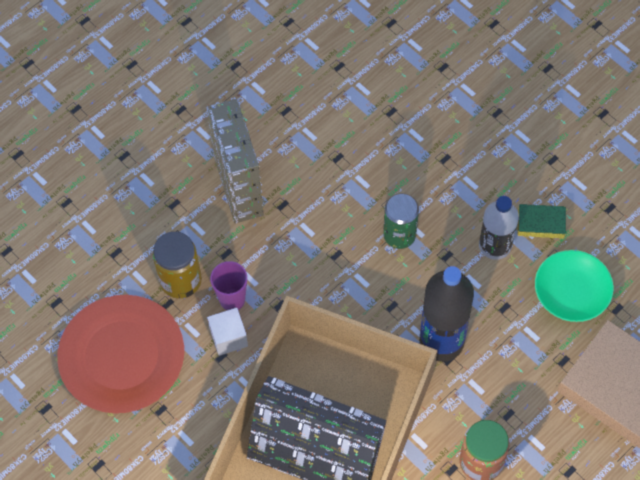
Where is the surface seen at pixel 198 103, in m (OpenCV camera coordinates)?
(-0.253, -0.285, 3.179)

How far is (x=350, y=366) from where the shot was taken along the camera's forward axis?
2.92m

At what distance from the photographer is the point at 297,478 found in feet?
9.27

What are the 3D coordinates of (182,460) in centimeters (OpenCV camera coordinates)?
(-25.7, 41.2, 284.6)

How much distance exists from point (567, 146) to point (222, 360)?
2.743 feet

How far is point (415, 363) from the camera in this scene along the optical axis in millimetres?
2883

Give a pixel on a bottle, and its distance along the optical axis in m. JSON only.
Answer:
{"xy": [498, 228], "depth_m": 2.898}

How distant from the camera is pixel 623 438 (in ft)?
9.36

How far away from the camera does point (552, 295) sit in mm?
2977

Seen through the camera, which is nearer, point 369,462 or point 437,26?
point 369,462

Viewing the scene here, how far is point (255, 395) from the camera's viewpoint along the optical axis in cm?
285.8

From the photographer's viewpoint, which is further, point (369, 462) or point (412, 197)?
point (412, 197)

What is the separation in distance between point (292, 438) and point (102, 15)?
1.08 metres

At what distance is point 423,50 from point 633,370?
831 millimetres

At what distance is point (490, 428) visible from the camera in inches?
107.43

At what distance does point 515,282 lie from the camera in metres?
2.99

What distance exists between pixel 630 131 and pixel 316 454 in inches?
38.23

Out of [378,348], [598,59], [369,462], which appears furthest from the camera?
[598,59]
